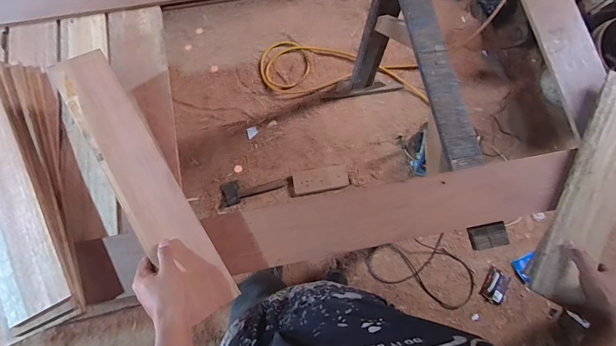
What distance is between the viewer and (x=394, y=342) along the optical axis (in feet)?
1.07

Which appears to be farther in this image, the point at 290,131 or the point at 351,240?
the point at 290,131

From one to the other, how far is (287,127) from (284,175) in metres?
0.24

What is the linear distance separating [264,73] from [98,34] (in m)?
0.90

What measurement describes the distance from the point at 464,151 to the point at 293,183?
85.7 centimetres

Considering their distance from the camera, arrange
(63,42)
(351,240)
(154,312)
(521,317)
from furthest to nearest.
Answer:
1. (521,317)
2. (63,42)
3. (351,240)
4. (154,312)

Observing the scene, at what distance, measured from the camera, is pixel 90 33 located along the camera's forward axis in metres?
0.79

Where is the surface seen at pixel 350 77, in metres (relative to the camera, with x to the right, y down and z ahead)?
(0.199, -0.451, 1.532)

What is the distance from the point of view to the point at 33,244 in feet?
1.95

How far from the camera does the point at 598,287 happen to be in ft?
1.90

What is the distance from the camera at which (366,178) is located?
147.5 cm

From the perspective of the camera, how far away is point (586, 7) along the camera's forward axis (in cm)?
138.6

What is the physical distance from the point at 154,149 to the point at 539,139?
1607 mm

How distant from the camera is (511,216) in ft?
2.43

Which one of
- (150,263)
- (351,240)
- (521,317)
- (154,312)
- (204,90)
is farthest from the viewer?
(204,90)

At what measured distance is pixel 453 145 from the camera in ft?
2.52

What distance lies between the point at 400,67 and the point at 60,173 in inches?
56.97

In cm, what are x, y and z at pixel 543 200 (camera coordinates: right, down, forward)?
(52.8, 6.2, 73.3)

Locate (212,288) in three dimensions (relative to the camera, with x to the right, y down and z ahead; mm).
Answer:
(-169, 206, 580)

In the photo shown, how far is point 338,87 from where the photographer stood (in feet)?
5.13

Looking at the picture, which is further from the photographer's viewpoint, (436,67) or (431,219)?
(436,67)

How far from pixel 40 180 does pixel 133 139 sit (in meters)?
0.21

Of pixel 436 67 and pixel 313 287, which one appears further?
pixel 436 67
